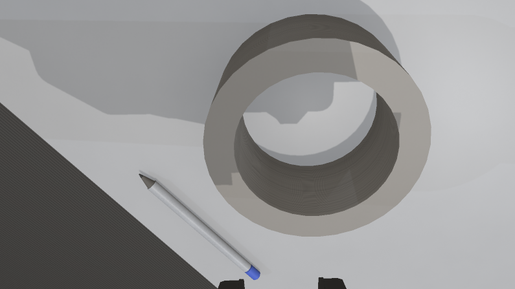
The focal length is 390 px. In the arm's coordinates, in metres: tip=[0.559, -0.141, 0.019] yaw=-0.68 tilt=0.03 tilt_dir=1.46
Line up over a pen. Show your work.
Pen: at (200, 227)
Going straight down, the gripper lands at: (280, 146)
Gap right in the image: about -0.054 m
Gap up in the image: about -0.056 m
Image right, in the arm's axes = (cos(yaw), sin(yaw)) = (cos(-0.68), sin(-0.68)) = (0.778, -0.629)
Image up, in the arm's axes = (-sin(yaw), cos(yaw)) = (0.629, 0.778)
Move = gap right * image right + gap up * image up = -0.054 * (0.778, -0.629) + (-0.056) * (0.629, 0.778) = (-0.077, -0.010) m
Goal = tip + move = (0.559, -0.141) + (-0.077, -0.010) = (0.482, -0.151) m
Distance to move = sqrt((-0.077)^2 + (-0.010)^2) = 0.078 m
Lined up before moving (within 0.02 m)? 0.078 >= 0.02, so no
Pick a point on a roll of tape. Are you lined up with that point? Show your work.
Roll of tape: at (337, 181)
Going straight down, the gripper lands at: (280, 146)
Gap right in the image: about 0.032 m
Gap up in the image: about -0.010 m
Image right, in the arm's axes = (cos(yaw), sin(yaw)) = (cos(-0.68), sin(-0.68)) = (0.778, -0.629)
Image up, in the arm's axes = (-sin(yaw), cos(yaw)) = (0.629, 0.778)
Move = gap right * image right + gap up * image up = 0.032 * (0.778, -0.629) + (-0.010) * (0.629, 0.778) = (0.019, -0.028) m
Goal = tip + move = (0.559, -0.141) + (0.019, -0.028) = (0.578, -0.169) m
Distance to move = sqrt(0.019^2 + (-0.028)^2) = 0.034 m
Lined up (within 0.02 m)? 0.034 >= 0.02, so no
